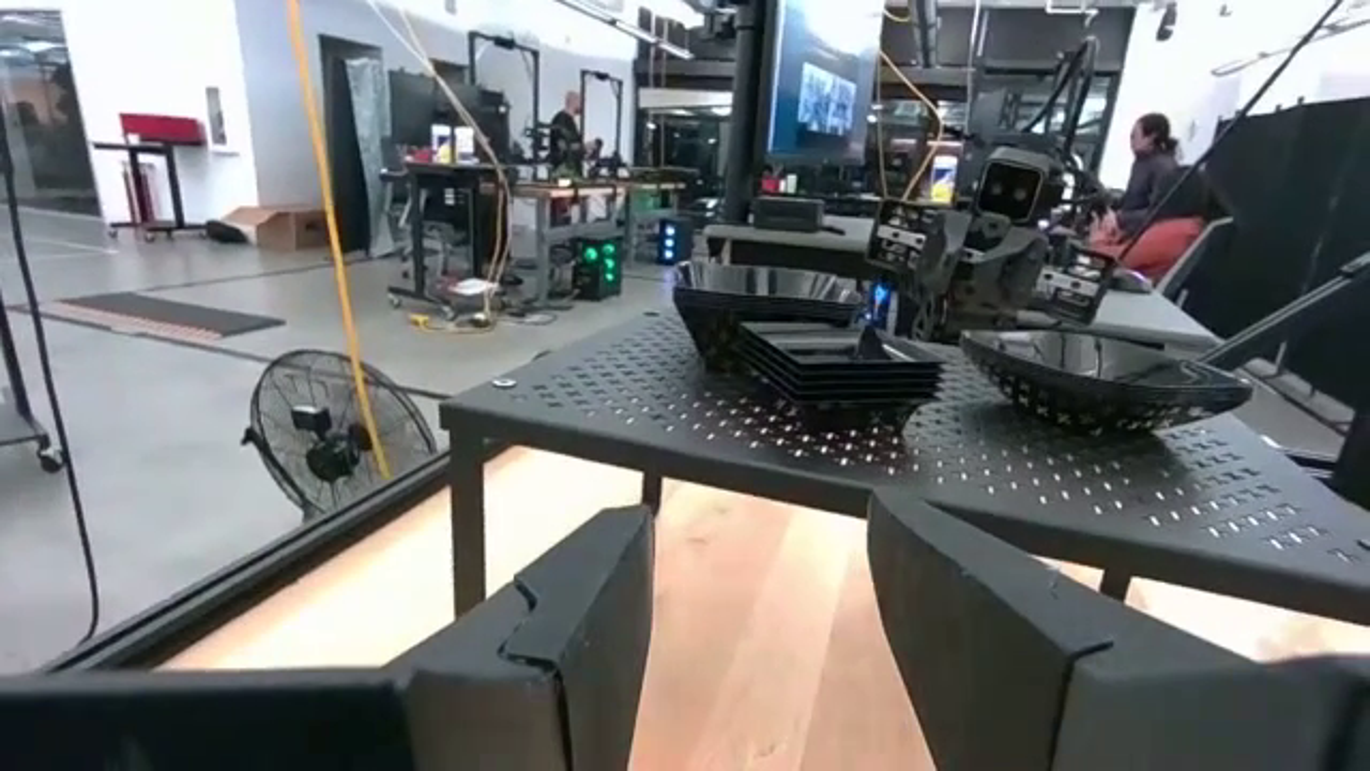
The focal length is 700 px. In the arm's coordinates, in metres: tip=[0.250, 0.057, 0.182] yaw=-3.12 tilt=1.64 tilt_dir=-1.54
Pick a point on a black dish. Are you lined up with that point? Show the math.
Black dish: pixel (1097, 384)
Where the gripper would land if lowered vertically: (728, 745)
Offset right in the image ≈ 0.153 m
Offset up in the image ≈ 0.166 m
Image right, in the arm's axes = (cos(yaw), sin(yaw)) = (cos(-3.12), sin(-3.12)) = (-1.000, -0.022)
Image up, in the arm's axes = (-sin(yaw), cos(yaw)) = (0.022, -1.000)
Move = offset right * image right + offset up * image up = 0.153 * (-1.000, -0.022) + 0.166 * (0.022, -1.000) = (-0.149, -0.169) m
Target = tip + move = (0.250, 0.057) + (-0.149, -0.169) = (0.101, -0.112) m
Length of the move = sqrt((-0.149)^2 + (-0.169)^2) = 0.225 m
Lined up (within 0.02 m)? 0.225 >= 0.02, so no
